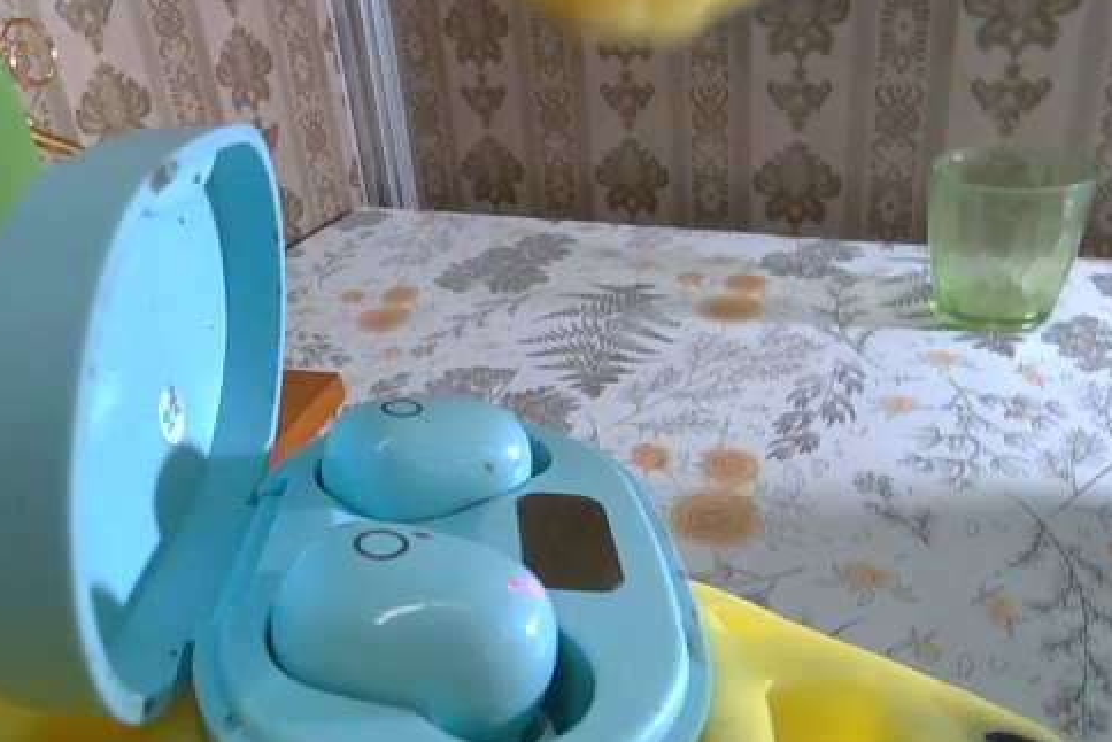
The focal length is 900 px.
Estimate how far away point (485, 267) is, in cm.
71.1
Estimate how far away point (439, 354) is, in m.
0.59
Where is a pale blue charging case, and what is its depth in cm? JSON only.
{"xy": [616, 678], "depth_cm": 6.1}
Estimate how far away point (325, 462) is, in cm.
8.8
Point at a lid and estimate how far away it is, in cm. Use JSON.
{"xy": [111, 428], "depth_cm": 7.0}
